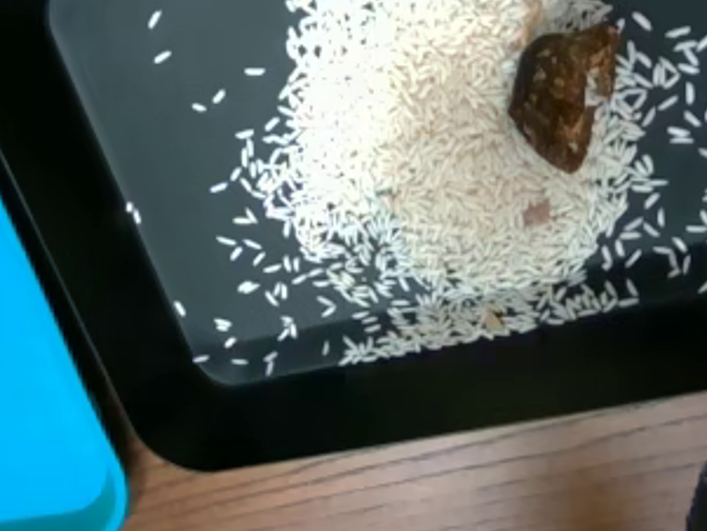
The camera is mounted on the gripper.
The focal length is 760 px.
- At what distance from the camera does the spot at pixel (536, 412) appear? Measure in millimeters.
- 266 millimeters.
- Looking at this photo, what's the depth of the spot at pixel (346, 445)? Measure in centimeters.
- 28.0 centimeters.
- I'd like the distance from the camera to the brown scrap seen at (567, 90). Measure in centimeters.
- 21.8 centimeters.
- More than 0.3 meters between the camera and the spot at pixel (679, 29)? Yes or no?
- No.
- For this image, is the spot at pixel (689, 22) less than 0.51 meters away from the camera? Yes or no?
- Yes.
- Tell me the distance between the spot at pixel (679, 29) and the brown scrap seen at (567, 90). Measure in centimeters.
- 4.3 centimeters.
